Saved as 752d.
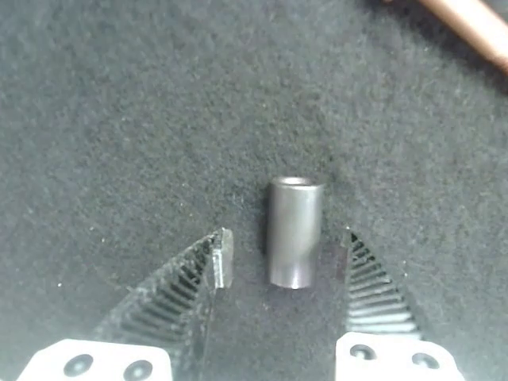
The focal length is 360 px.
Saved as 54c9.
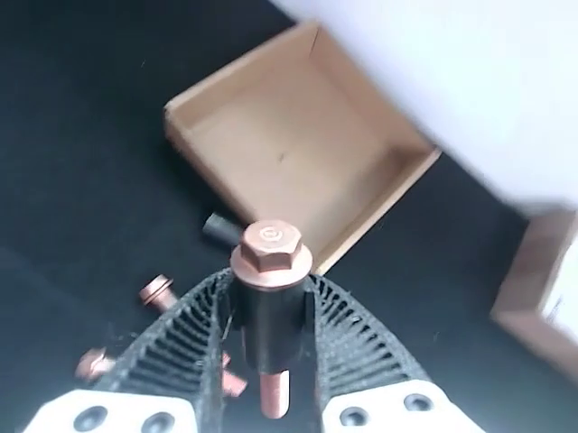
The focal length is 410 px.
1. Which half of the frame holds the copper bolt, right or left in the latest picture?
left
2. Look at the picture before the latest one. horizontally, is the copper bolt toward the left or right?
right
